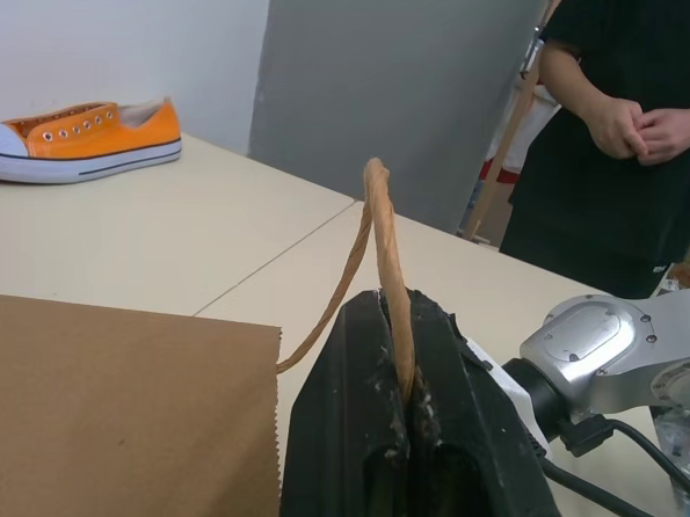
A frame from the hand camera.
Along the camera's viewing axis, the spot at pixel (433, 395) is 60 mm out.
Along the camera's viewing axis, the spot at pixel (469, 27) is 891 mm out.
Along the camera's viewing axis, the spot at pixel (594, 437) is 242 mm out.
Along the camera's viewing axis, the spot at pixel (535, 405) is 232 mm out.
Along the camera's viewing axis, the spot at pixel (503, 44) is 913 mm out.
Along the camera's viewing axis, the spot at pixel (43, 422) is 110 mm out.
